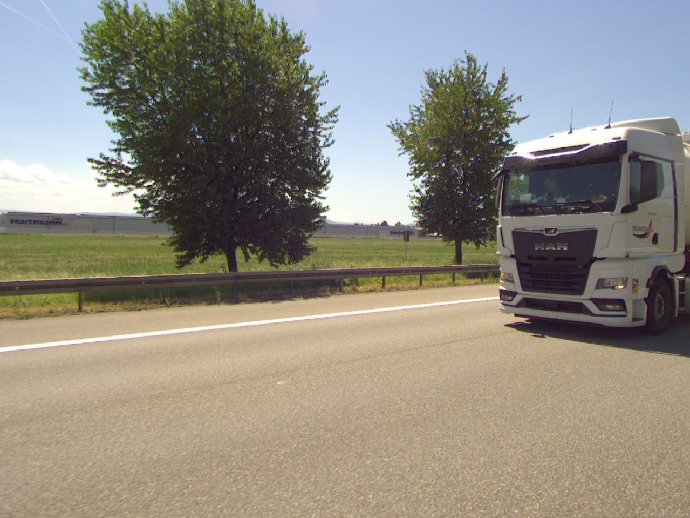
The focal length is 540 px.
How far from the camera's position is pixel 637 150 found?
8.84 metres

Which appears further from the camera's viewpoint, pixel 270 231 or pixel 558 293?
pixel 270 231

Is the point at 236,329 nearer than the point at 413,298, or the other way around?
the point at 236,329

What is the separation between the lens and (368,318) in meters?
10.6

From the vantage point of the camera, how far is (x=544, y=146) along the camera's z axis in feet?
33.0

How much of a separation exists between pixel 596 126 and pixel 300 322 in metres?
6.41

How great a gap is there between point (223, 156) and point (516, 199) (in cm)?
1168

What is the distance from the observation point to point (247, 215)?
2006 cm

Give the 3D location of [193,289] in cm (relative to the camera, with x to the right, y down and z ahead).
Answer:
(-457, 87, 1601)

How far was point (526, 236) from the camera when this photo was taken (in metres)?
10.0

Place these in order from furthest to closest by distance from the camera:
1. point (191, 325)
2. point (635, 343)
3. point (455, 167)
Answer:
1. point (455, 167)
2. point (191, 325)
3. point (635, 343)

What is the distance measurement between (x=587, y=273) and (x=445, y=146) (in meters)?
20.6

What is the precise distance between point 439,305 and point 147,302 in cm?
728

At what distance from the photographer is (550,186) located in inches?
438

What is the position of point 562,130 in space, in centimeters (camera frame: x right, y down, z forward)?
(422, -239, 1041)

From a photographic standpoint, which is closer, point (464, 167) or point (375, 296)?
point (375, 296)

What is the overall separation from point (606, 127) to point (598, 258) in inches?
87.3

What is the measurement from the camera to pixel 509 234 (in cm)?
1040

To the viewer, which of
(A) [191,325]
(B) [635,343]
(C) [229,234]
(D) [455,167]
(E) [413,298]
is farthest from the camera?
(D) [455,167]

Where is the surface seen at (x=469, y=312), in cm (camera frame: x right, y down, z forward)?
(268, 112, 1172)

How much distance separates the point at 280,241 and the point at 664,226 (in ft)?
45.6

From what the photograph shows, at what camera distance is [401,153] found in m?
32.3

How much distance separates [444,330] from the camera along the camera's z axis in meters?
9.30
